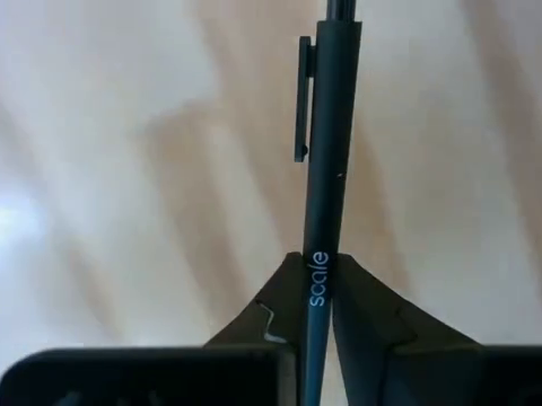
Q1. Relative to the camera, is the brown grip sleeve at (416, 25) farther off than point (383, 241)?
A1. Brown grip sleeve not visible.

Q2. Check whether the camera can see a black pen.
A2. Yes.

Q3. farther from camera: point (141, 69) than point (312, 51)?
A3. Yes.

